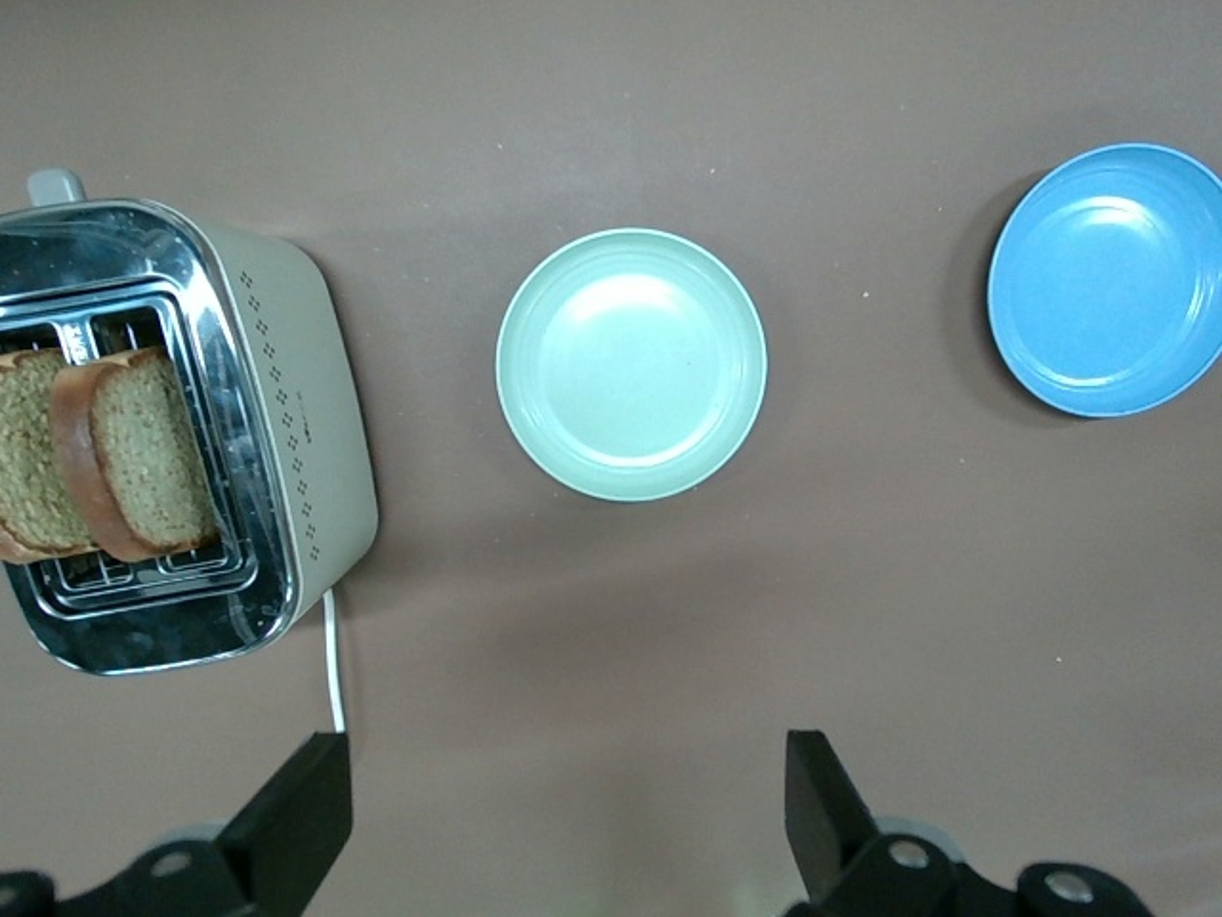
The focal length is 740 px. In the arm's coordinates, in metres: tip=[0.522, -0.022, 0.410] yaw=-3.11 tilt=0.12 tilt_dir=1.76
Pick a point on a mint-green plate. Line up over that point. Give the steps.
Mint-green plate: at (631, 348)
Going straight down, the gripper lands at: (593, 438)
Offset right in the image ≈ 0.030 m
Offset up in the image ≈ 0.067 m
Image right, in the arm's axes = (cos(yaw), sin(yaw)) = (cos(-3.11), sin(-3.11)) = (-1.000, -0.032)
Image up, in the arm's axes = (-sin(yaw), cos(yaw)) = (0.032, -1.000)
Move = offset right × image right + offset up × image up = 0.030 × (-1.000, -0.032) + 0.067 × (0.032, -1.000) = (-0.028, -0.068) m
Target = tip + move = (0.522, -0.022) + (-0.028, -0.068) = (0.494, -0.090) m
Distance to move = √((-0.028)² + (-0.068)²) = 0.074 m
Lined up before moving (within 0.02 m)? 0.074 ≥ 0.02, so no
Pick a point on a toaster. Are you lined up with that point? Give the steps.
Toaster: at (104, 277)
Going straight down, the gripper lands at: (593, 438)
Offset right in the image ≈ -0.238 m
Offset up in the image ≈ 0.117 m
Image right, in the arm's axes = (cos(yaw), sin(yaw)) = (cos(-3.11), sin(-3.11)) = (-1.000, -0.032)
Image up, in the arm's axes = (-sin(yaw), cos(yaw)) = (0.032, -1.000)
Move = offset right × image right + offset up × image up = -0.238 × (-1.000, -0.032) + 0.117 × (0.032, -1.000) = (0.242, -0.109) m
Target = tip + move = (0.522, -0.022) + (0.242, -0.109) = (0.764, -0.131) m
Distance to move = √(0.242² + (-0.109)²) = 0.265 m
Lined up (within 0.02 m)? 0.265 ≥ 0.02, so no
